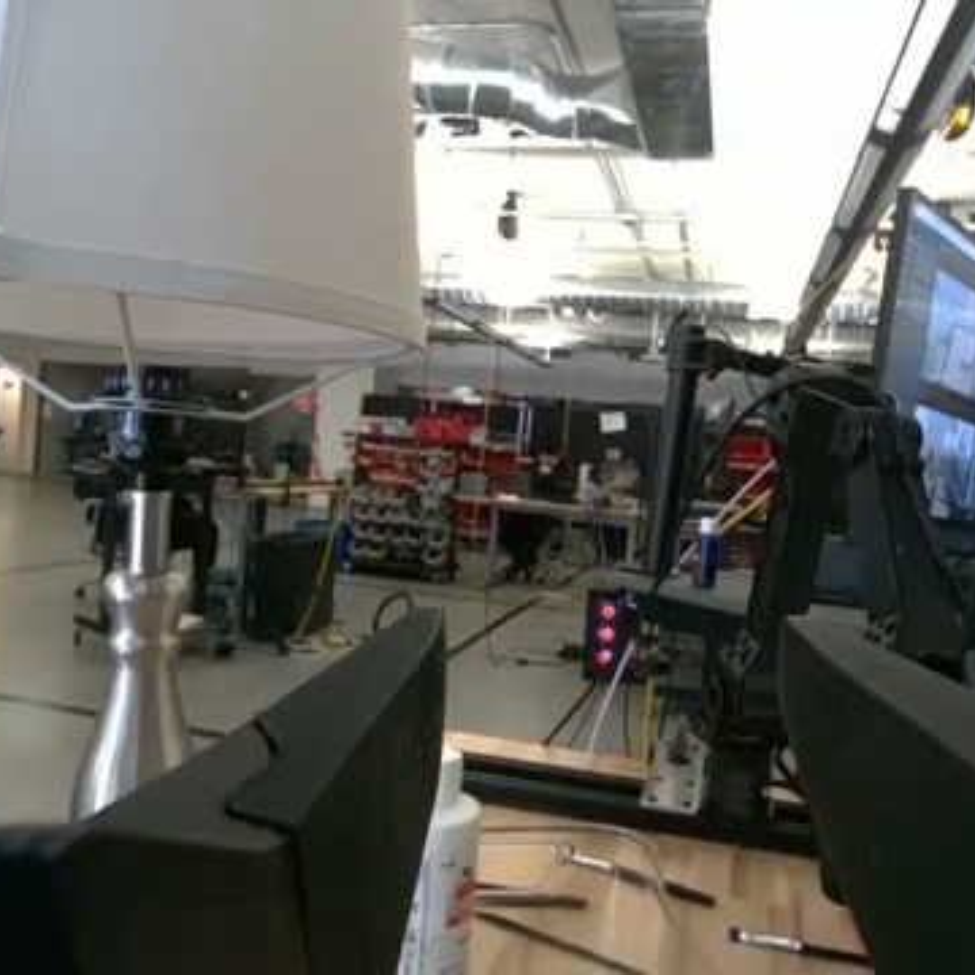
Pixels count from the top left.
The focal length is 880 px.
Work out whether, in its camera frame, the gripper shifts up or down to point straight at the white bottle @ (440,919).
=> down
Do you know how far the fingertips are from the lamp @ (115,199)? I need it in meters. Leave out the unit.
=> 0.312
teleop check: sideways distance from claw to the white bottle @ (440,919)? I need it in meters. Leave out the unit. Count left as positive.
=> +0.062
